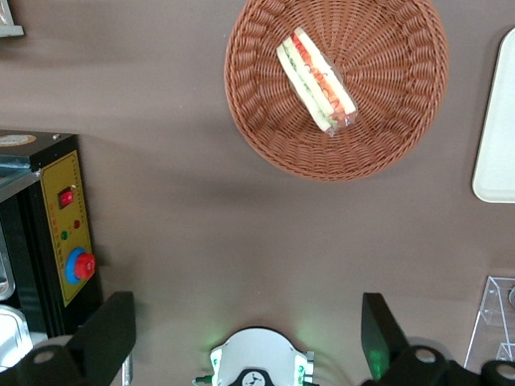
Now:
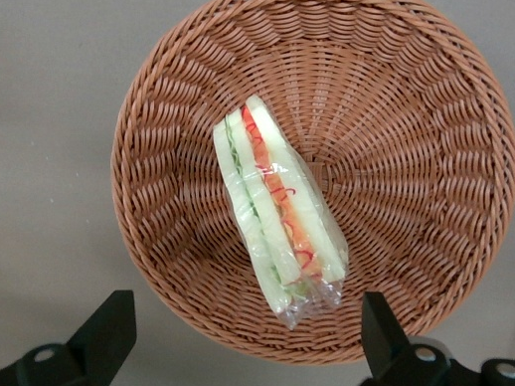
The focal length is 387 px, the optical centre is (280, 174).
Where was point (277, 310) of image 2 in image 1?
[324, 129]
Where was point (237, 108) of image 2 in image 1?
[288, 36]
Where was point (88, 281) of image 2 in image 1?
[206, 153]
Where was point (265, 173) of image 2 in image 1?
[310, 67]
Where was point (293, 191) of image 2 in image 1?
[326, 74]
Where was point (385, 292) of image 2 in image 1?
[382, 138]
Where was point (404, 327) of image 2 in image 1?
[392, 153]
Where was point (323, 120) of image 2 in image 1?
[338, 38]
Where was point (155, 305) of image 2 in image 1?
[246, 165]
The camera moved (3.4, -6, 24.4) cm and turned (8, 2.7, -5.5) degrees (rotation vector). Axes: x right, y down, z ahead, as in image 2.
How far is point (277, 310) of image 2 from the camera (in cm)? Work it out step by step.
Match in image 1: (324, 129)
Lens distortion: small
Corrected for the turn = (324, 129) rotated by (-8, -2.7, 5.5) degrees = (307, 187)
Parallax in y = 187 - 310 = -123 px
Pixels from centre = 187 - 174 = 13 px
Depth = (focal length * move down - pixels from centre * move ahead) / parallax = (387 * (-6) - 13 * 24.4) / (-123) = (-2322 - 317.2) / (-123) = -2639.2 / (-123) = 21.5 cm
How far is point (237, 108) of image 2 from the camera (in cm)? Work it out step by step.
Match in image 1: (288, 36)
Lens distortion: small
Corrected for the turn = (288, 36) rotated by (-8, -2.7, 5.5) degrees = (280, 95)
Parallax in x = 280 - 237 = 43 px
Pixels from centre = 280 - 280 = 0 px
Depth = (focal length * move right - pixels from centre * move ahead) / parallax = (387 * 3.4 - 0 * 24.4) / 43 = (1315.8 - 0) / 43 = 1315.8 / 43 = 30.6 cm
